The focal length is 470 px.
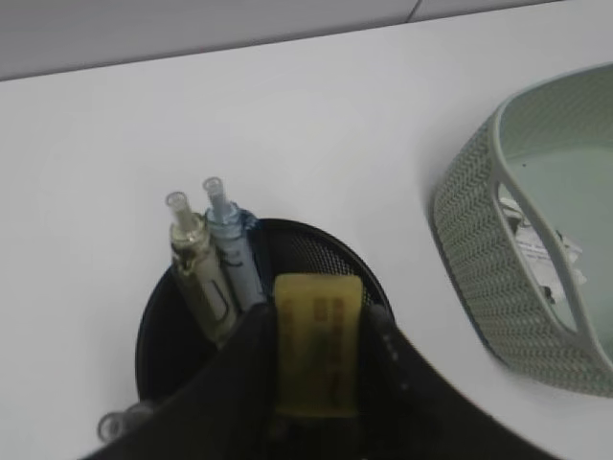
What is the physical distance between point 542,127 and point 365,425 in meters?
0.248

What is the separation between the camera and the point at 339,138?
0.295 metres

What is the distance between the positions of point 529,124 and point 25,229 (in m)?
0.278

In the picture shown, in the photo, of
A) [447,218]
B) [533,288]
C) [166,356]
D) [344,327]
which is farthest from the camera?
[447,218]

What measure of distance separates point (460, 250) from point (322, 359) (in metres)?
0.172

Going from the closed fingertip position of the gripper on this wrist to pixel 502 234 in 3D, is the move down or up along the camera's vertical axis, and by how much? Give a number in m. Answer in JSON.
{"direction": "up", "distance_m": 0.025}

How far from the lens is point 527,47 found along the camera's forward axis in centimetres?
36.2

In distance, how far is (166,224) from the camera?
250mm

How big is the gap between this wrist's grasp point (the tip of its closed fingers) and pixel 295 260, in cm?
5.3

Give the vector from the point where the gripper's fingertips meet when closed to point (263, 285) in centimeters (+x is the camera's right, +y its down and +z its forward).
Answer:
(-1.8, -1.0, 4.6)

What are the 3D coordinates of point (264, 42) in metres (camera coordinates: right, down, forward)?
(-0.027, -0.111, 0.309)

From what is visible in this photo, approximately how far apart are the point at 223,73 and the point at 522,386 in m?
0.252

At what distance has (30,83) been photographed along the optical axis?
0.260 m

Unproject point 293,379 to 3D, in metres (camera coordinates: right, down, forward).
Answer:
(-0.003, 0.038, 0.106)

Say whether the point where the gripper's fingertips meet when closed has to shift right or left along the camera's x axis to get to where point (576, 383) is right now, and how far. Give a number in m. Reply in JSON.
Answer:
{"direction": "right", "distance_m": 0.115}

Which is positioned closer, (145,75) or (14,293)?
(14,293)

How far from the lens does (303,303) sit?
10.4 cm

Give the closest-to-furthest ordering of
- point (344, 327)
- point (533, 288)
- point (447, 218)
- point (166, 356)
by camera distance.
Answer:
point (344, 327) → point (166, 356) → point (533, 288) → point (447, 218)

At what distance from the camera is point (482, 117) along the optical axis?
328 mm

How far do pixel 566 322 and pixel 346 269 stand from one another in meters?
0.191

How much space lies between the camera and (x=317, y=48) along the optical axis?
1.033ft

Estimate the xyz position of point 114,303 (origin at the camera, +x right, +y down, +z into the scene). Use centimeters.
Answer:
(-9.4, 4.4, 23.1)

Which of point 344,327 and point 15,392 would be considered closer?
point 344,327

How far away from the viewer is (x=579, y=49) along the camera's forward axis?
0.376 meters

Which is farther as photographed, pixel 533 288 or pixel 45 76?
pixel 45 76

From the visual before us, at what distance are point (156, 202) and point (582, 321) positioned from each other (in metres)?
0.205

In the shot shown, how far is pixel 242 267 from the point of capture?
15.3 centimetres
